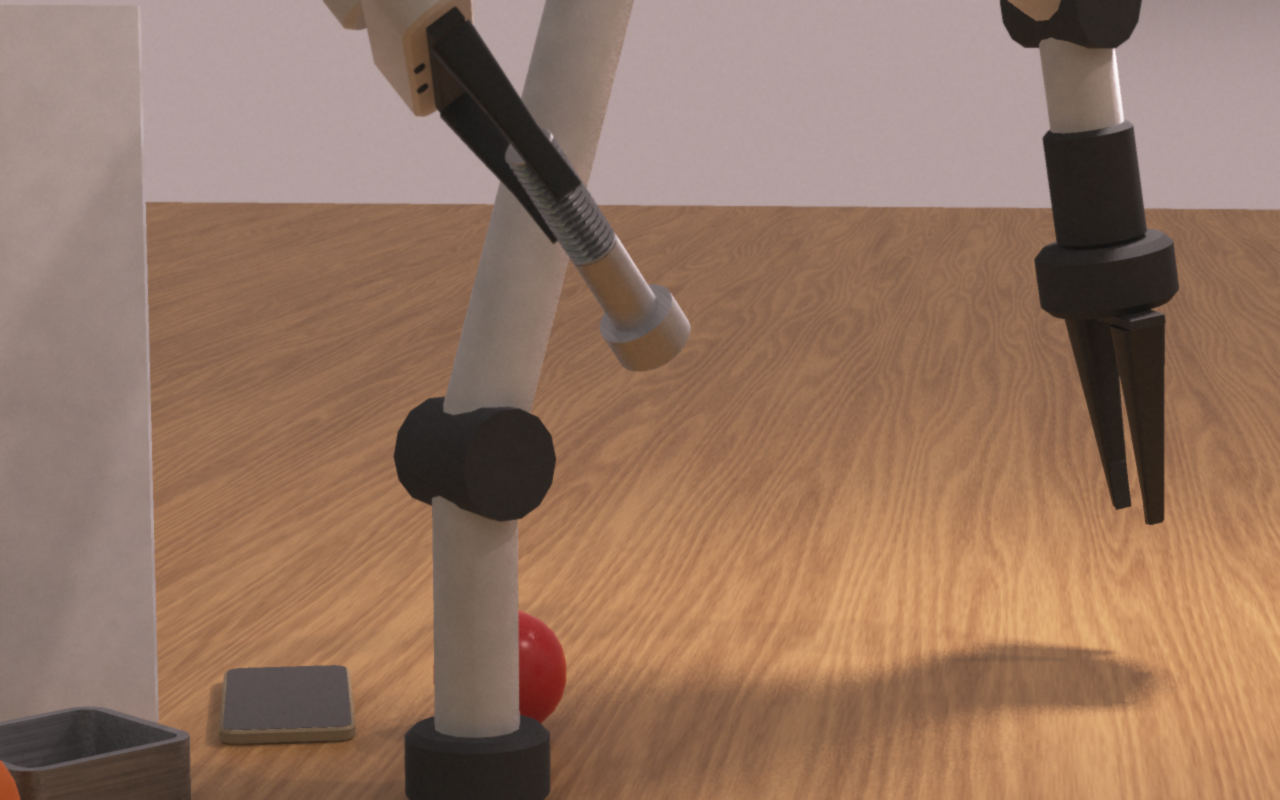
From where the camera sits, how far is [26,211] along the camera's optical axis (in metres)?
1.413

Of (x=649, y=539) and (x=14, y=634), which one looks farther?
(x=649, y=539)

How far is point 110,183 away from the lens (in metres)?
1.433

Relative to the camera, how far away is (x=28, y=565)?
1.434 metres

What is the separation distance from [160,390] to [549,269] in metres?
1.590

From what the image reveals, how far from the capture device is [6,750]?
1.348 m

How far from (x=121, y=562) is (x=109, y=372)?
3.92 inches

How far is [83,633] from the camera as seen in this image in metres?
1.453

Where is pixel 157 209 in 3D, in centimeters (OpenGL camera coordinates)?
(-96.3, 38.0, -561.3)

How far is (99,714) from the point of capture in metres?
1.373

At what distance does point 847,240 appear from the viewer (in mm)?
4772

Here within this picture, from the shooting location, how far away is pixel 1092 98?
60.79 inches

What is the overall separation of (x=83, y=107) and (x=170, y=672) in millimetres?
351

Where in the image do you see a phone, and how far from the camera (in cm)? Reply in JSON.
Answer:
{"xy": [287, 705], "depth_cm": 148.6}

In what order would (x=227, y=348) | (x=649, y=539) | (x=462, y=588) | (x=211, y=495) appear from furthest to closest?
(x=227, y=348) → (x=211, y=495) → (x=649, y=539) → (x=462, y=588)

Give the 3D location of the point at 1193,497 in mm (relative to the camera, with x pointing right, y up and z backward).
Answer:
(429, -76, -2180)

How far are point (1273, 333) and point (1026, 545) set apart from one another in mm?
1442

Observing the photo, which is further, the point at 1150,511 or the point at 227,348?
the point at 227,348
